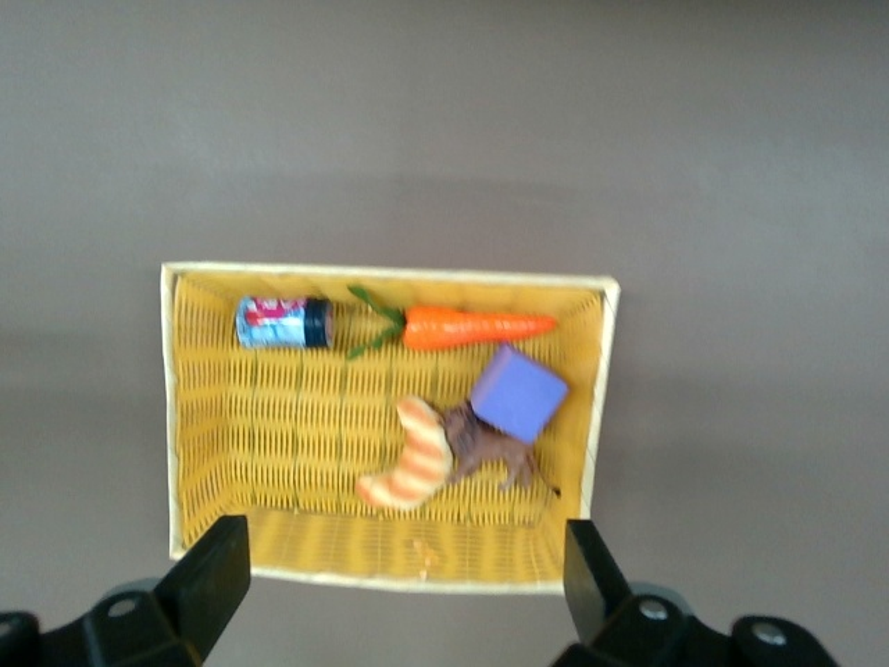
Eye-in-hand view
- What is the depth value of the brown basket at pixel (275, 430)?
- 21.2 inches
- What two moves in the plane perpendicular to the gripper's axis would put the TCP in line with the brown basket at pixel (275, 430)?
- left: 6.2 inches, down: 3.1 inches
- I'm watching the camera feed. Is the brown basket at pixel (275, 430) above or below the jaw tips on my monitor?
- above
